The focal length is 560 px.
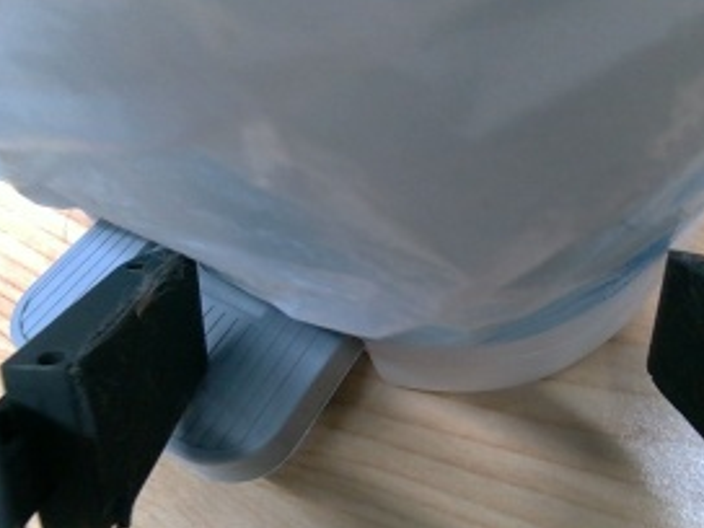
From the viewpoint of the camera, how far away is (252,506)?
113 mm

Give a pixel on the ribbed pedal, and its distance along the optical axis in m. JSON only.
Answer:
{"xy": [249, 379], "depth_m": 0.092}

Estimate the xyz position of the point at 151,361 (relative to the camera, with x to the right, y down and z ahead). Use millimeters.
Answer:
(-27, 13, 77)

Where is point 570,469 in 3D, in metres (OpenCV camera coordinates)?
(0.042, 0.040, 0.106)

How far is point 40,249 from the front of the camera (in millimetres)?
168

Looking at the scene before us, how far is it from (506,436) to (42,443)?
0.270 ft

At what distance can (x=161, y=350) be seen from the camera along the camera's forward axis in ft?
0.262

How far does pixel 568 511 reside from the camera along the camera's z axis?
0.336ft

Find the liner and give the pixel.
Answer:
(379,117)

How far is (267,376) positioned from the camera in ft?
0.299

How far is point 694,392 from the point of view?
0.080m

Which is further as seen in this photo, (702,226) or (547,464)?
(702,226)

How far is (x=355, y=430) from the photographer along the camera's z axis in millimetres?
119

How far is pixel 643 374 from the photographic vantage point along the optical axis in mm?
114

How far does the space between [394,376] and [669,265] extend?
56 mm

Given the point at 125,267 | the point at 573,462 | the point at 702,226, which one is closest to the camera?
the point at 125,267

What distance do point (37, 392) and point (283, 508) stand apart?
63 mm

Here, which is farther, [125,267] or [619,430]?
[619,430]
